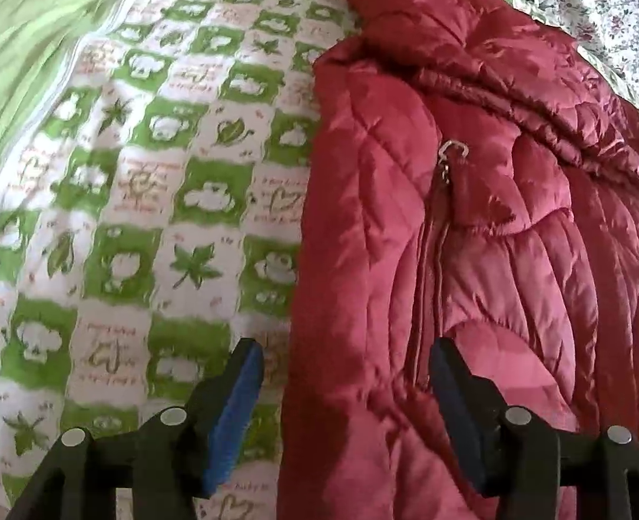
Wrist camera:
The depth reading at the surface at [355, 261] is 14.5 centimeters.
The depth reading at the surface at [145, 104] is 20.2 centimeters.
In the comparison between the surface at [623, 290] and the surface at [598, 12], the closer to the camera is the surface at [623, 290].
